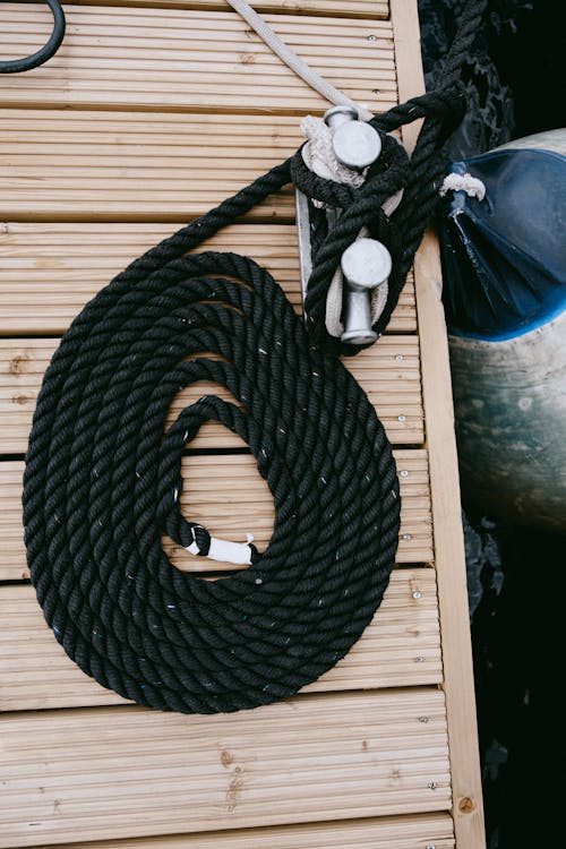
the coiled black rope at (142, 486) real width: 0.46 m
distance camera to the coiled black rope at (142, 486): 1.38 m
